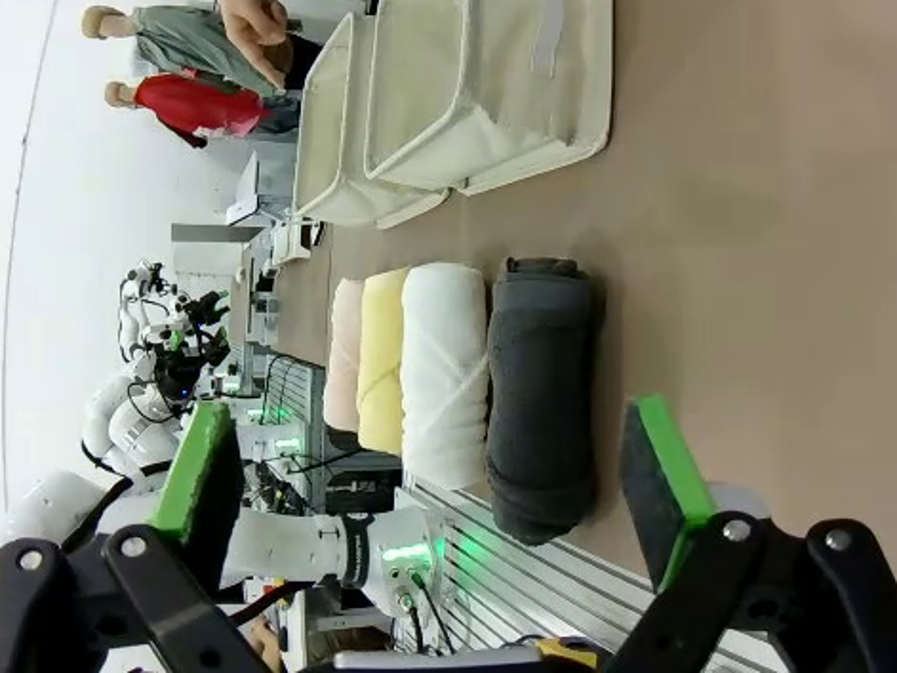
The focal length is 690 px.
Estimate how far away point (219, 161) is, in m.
5.643
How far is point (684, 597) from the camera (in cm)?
9.0
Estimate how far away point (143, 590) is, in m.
0.091
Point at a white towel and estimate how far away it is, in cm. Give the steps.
Location: (444, 365)
Opposite edges: (444, 264), (444, 487)
Span in pixels = 487 − 264 = 223 px
Actual span ≈ 21.3 cm
Distance = focal length × actual span ÷ span in pixels = 690 × 21.3 ÷ 223 = 65.9 cm
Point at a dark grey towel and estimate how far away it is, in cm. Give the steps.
Location: (541, 328)
Opposite edges: (541, 260), (541, 542)
Span in pixels = 542 − 260 = 282 px
Actual span ≈ 21.0 cm
Distance = focal length × actual span ÷ span in pixels = 690 × 21.0 ÷ 282 = 51.4 cm
